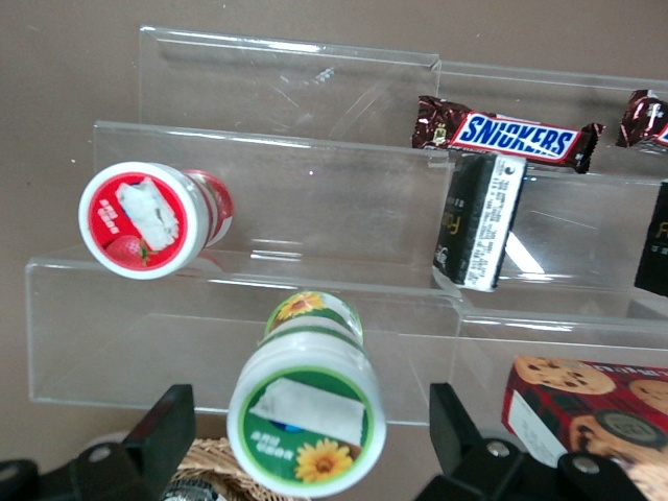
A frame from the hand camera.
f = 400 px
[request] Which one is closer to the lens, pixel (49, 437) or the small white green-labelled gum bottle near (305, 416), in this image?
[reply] The small white green-labelled gum bottle near (305, 416)
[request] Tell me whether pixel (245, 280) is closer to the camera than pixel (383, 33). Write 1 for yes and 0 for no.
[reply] 1
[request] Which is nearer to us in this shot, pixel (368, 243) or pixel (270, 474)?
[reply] Pixel (270, 474)
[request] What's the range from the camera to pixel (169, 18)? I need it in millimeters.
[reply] 325 mm
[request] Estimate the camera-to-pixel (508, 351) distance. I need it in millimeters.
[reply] 228 mm
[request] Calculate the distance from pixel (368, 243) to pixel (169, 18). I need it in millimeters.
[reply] 247 mm
